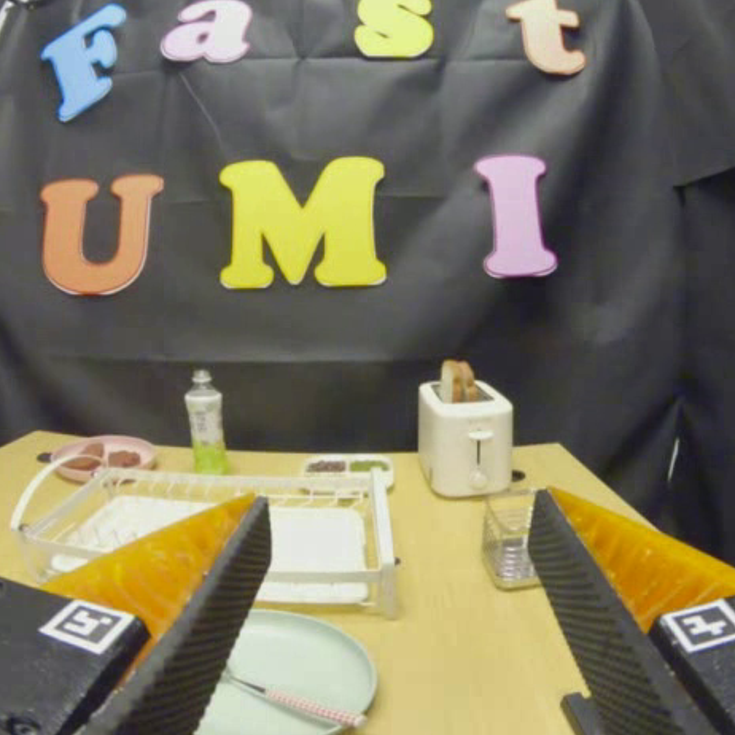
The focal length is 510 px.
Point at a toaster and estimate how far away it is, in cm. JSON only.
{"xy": [465, 439], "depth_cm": 72.0}
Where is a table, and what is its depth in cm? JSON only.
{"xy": [457, 672], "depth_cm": 31.1}
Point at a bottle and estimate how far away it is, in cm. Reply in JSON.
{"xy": [204, 422], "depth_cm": 77.4}
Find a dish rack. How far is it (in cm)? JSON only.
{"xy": [315, 541], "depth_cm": 55.5}
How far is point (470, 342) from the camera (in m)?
1.065
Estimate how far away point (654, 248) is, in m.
1.077
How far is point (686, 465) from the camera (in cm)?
101.9
